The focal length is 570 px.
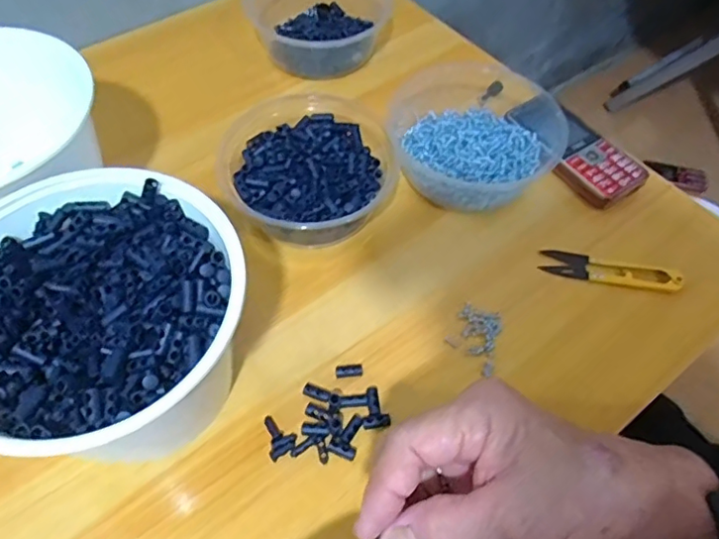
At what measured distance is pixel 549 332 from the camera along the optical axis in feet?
1.375

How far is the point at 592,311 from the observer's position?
0.427 m

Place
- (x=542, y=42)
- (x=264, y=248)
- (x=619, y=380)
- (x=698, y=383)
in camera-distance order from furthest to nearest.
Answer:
1. (x=542, y=42)
2. (x=698, y=383)
3. (x=264, y=248)
4. (x=619, y=380)

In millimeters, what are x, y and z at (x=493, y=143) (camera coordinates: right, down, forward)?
(120, -112, 508)

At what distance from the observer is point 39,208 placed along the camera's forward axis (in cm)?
34.3

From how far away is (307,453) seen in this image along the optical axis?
365 mm

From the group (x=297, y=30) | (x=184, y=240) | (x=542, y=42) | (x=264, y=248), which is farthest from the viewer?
(x=542, y=42)

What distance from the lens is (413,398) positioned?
385 millimetres

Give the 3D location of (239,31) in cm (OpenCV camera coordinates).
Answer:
(-12.6, -25.0, 59.7)

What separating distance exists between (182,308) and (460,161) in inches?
11.25

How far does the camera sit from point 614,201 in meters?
0.481

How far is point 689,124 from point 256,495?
1.312m

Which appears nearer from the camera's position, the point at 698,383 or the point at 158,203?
the point at 158,203

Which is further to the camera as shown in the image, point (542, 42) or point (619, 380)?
point (542, 42)

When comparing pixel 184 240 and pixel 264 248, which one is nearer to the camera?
pixel 184 240

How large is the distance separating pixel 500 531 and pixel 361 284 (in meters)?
0.230

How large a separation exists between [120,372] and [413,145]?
0.311 metres

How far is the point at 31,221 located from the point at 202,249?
4.28 inches

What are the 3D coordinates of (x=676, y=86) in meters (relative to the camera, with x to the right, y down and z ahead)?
(0.688, -0.396, 1.236)

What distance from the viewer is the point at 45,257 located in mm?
341

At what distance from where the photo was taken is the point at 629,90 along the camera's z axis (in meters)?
1.301

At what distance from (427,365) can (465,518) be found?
0.534 ft

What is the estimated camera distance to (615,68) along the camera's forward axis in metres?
1.475
